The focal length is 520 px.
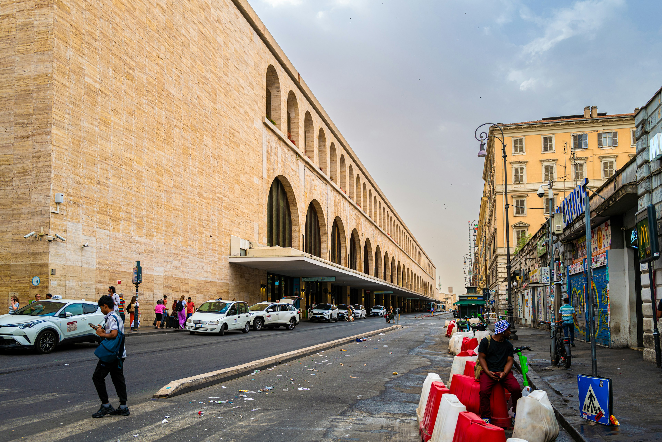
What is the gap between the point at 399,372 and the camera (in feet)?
40.5

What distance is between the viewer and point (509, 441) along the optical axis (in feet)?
14.3

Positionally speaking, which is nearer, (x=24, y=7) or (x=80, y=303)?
(x=80, y=303)

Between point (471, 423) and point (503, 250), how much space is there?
59.0 metres

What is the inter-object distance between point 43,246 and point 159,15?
15.0m

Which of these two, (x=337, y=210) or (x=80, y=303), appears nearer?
(x=80, y=303)

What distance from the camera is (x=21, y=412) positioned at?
7086 mm

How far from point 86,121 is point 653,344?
22318 mm

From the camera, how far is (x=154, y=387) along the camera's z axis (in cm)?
931

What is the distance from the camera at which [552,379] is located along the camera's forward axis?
35.5 feet

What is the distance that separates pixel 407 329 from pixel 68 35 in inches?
983

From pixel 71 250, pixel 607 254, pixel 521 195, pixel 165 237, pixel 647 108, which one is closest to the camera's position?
pixel 647 108

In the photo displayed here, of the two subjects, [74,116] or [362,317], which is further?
[362,317]

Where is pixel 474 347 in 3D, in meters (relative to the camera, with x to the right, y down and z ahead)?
(3.85, 3.39, 13.98)

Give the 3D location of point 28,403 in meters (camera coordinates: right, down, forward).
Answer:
(-4.49, 2.70, 7.72)

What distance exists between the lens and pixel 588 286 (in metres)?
8.30

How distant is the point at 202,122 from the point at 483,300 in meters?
22.5

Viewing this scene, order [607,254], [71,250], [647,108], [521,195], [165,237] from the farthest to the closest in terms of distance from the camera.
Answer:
[521,195] → [165,237] → [71,250] → [607,254] → [647,108]

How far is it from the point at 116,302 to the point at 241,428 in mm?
14482

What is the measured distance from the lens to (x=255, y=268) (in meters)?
40.6

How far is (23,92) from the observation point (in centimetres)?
2152

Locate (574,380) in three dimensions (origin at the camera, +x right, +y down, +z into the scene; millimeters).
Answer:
(4939, 3230, 10570)

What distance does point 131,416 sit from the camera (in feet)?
23.0
